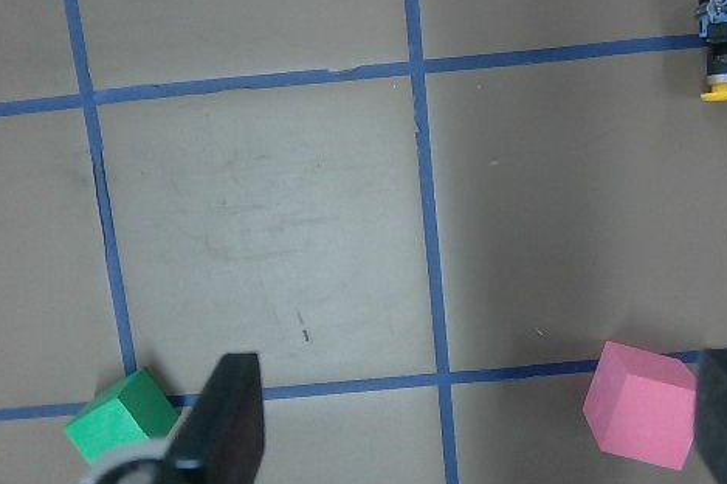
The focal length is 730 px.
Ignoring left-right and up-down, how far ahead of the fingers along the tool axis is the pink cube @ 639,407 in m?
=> I'd say 0.306 metres.
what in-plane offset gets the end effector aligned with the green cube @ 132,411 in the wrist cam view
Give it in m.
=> Adjust 0.228 metres left and 0.191 metres down.
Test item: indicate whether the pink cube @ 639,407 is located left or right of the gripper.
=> Easy: right.
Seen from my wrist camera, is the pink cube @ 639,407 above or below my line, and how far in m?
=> 0.176 metres down in the wrist view.
